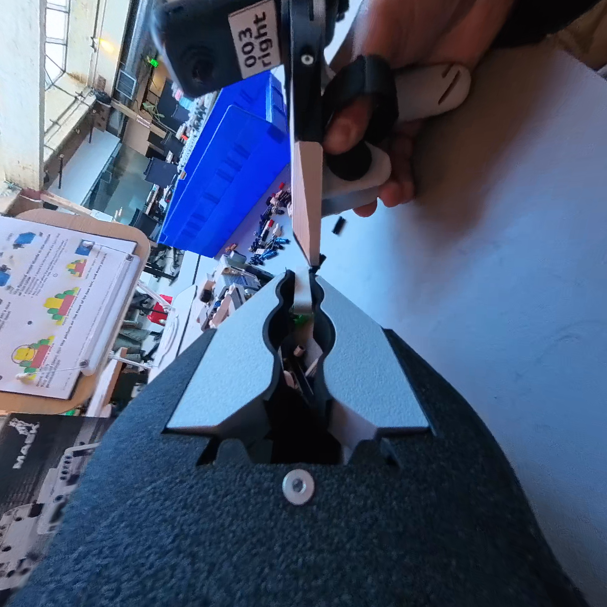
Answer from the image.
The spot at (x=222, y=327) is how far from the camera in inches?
I'd say 3.8 inches.
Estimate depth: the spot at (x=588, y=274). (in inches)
Roughly 4.1 inches.
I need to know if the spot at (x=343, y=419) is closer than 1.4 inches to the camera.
No
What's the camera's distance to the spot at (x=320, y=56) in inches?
Close to 5.3 inches.
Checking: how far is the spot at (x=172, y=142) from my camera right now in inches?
It's roughly 192.8 inches from the lens.
